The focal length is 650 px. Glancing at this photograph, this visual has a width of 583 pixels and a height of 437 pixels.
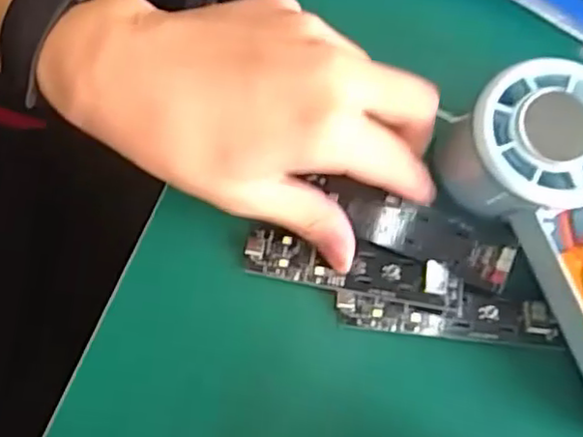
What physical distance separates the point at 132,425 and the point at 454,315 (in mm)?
148

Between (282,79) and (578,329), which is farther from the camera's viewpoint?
(578,329)

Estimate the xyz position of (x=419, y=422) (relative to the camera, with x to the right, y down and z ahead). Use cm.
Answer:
(5.1, 8.4, 28.9)

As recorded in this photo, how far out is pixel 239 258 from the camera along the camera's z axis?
29.8 cm

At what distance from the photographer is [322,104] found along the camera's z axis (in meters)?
0.233

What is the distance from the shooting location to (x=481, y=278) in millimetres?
295

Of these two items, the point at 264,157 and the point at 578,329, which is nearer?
the point at 264,157

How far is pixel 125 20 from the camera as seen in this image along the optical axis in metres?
0.238

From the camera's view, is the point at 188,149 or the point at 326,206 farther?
the point at 326,206

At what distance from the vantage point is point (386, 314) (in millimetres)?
292

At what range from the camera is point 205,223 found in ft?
0.976

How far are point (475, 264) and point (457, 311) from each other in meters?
0.022

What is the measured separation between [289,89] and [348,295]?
0.333ft

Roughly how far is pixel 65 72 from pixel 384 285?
162 millimetres

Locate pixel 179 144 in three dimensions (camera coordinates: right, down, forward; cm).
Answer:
(-4.2, -2.8, 23.7)

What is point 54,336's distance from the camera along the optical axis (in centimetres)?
39.2

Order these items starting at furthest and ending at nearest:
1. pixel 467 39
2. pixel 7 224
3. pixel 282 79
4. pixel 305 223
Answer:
pixel 7 224 → pixel 467 39 → pixel 305 223 → pixel 282 79

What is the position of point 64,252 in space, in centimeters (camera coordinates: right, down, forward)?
(-14.5, 2.2, 40.1)

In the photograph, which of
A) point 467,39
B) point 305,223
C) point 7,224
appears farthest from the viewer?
point 7,224

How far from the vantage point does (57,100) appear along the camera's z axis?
241 mm

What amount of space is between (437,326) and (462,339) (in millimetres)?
12

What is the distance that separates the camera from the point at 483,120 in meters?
0.262

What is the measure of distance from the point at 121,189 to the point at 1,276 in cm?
9.3
